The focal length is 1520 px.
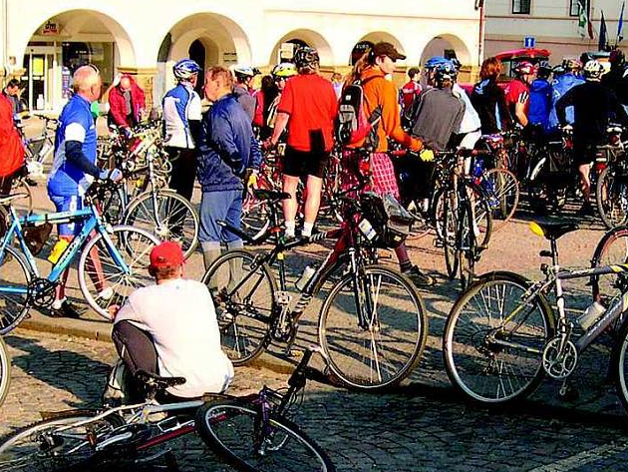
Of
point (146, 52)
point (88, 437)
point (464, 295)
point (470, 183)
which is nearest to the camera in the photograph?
point (88, 437)

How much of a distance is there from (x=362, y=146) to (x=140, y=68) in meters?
30.6

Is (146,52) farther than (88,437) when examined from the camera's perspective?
Yes

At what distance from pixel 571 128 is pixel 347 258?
9.15m

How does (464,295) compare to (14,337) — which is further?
(14,337)

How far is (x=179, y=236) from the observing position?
1390 cm

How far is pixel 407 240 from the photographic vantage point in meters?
14.9

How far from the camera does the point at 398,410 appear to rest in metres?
8.92

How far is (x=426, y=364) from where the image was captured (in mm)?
9757

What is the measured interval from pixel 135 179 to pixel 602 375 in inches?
332

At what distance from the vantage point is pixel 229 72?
11.7m

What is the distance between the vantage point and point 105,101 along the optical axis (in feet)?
157

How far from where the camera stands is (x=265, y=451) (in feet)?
23.9

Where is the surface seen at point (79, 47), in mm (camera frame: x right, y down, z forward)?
(-7101, -5700, 45701)

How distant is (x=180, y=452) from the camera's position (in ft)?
25.6

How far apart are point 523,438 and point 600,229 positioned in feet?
27.0

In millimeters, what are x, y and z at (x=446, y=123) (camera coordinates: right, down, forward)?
(1227, -1047, 14110)

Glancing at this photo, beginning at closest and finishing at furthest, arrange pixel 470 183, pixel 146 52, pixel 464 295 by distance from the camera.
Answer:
pixel 464 295 < pixel 470 183 < pixel 146 52

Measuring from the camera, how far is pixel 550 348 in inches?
341

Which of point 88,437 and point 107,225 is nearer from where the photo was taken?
point 88,437

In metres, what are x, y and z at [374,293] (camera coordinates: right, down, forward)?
(0.37, 0.36, 9.33)

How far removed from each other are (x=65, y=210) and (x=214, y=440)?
4738 mm

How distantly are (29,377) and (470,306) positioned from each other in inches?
112
